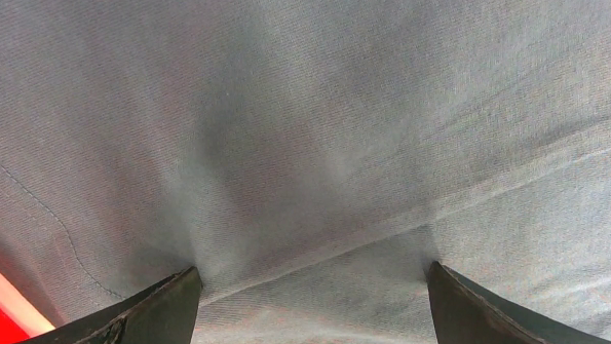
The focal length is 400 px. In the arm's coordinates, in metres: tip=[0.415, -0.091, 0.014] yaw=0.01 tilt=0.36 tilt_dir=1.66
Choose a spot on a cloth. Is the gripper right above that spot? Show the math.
Cloth: at (279, 136)
Where the gripper would land: (311, 265)
Offset right in the picture ≈ -0.009 m
Offset up in the picture ≈ 0.051 m
Picture right, in the arm's axes = (cos(yaw), sin(yaw)) = (cos(0.01), sin(0.01)) = (1.000, 0.010)
Picture up, in the arm's axes = (-sin(yaw), cos(yaw)) = (-0.010, 1.000)
Move = offset right × picture right + offset up × picture up = -0.009 × (1.000, 0.010) + 0.051 × (-0.010, 1.000) = (-0.010, 0.051) m
Goal = tip + move = (0.415, -0.091) + (-0.010, 0.051) = (0.405, -0.040) m
Length of the move = √((-0.010)² + 0.051²) = 0.052 m
Lined up (within 0.02 m)? 0.052 ≥ 0.02, so no
